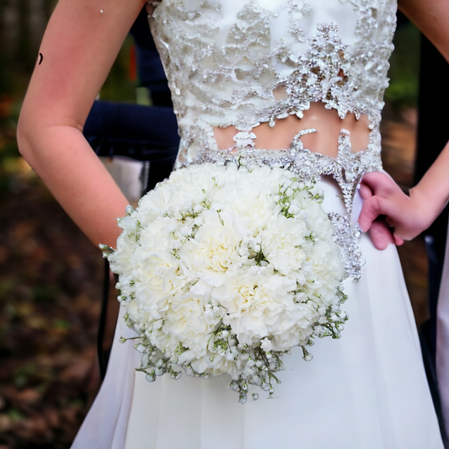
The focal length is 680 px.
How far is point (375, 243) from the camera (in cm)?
98.1
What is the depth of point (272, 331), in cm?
72.0
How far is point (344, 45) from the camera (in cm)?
93.5
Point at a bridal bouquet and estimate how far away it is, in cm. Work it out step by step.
Location: (228, 273)
Edge pixels: (122, 302), (336, 244)
Apparent span = √((336 - 122)² + (302 - 244)²) = 222 px
Physical span ≈ 24.0 cm
Distance from the camera = focal length × physical span / apparent span = 680 × 24.0 / 222 = 73.5 cm
